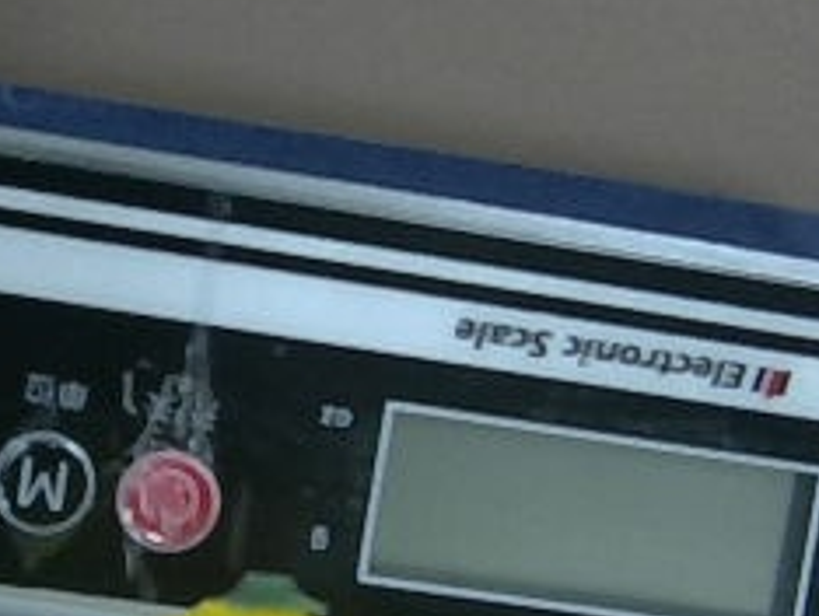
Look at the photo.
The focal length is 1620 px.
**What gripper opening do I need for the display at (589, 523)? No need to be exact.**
2 cm

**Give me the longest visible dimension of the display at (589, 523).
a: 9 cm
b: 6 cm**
b

